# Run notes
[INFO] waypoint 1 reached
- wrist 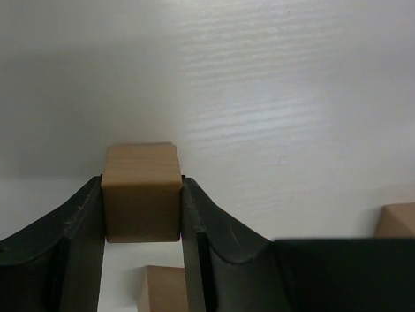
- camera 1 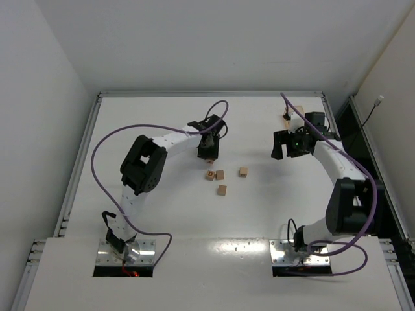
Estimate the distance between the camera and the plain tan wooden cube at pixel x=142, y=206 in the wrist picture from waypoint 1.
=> 0.13 meters
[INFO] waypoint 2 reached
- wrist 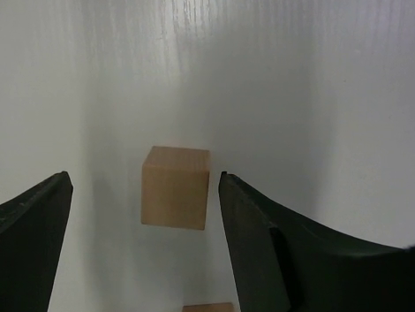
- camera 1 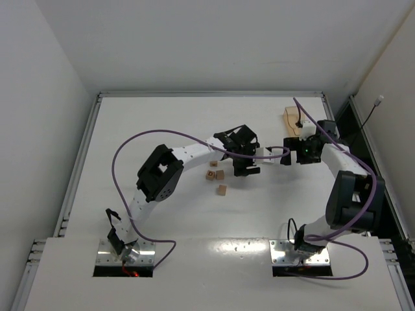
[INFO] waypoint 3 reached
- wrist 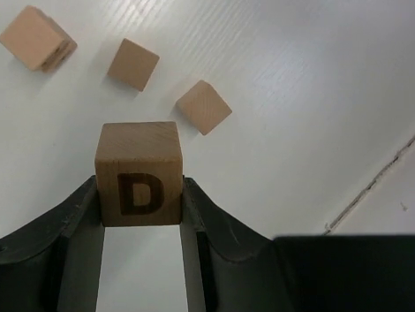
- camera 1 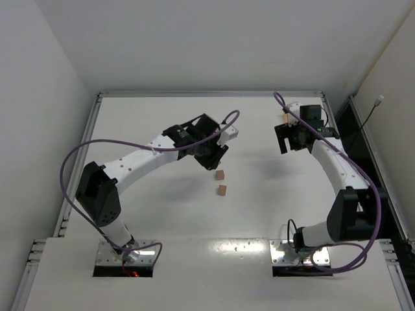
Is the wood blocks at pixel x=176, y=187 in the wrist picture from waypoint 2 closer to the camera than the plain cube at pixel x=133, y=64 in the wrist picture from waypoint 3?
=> Yes
